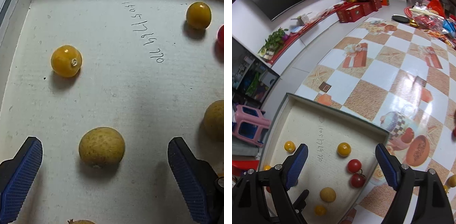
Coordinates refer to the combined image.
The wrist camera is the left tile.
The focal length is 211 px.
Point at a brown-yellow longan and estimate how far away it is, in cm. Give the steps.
Location: (101, 146)
Edges: (78, 147), (124, 147)
Size in the image = 124 - 78 = 46 px
Physical size ≈ 2.7 cm
Distance = focal length · physical size / size in the image = 211 · 2.7 / 46 = 12.4 cm
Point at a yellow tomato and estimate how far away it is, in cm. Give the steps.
Location: (67, 60)
Edges: (57, 74), (75, 47)
Size in the image = √((75 - 57)² + (74 - 47)²) = 32 px
Physical size ≈ 2.3 cm
Distance = focal length · physical size / size in the image = 211 · 2.3 / 32 = 15.2 cm
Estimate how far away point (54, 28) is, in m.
0.173
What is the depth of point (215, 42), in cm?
15.5
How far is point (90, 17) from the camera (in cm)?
17.2
